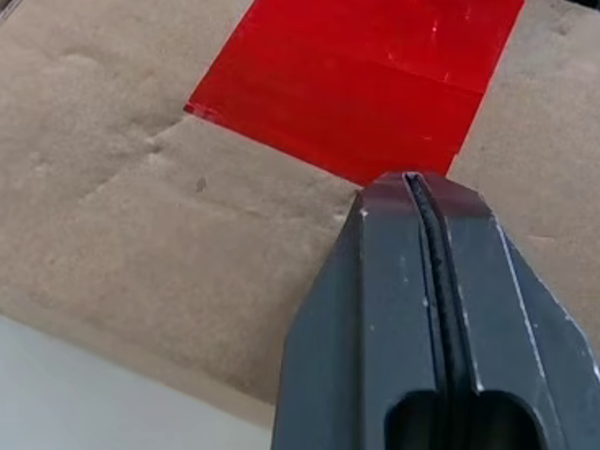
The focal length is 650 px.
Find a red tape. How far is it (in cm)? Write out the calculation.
Location: (357, 67)
Edge pixels: (254, 3), (481, 99)
Size in the image = sqrt((481 - 254)^2 + (99 - 3)^2) = 246 px
Actual size ≈ 4.6 cm
Distance from the camera = focal length * actual size / size in the image = 650 * 4.6 / 246 = 12.2 cm
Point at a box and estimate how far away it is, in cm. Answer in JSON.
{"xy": [44, 171], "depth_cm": 10.1}
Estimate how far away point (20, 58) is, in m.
0.111
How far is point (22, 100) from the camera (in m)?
0.107
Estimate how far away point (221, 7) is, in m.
0.120
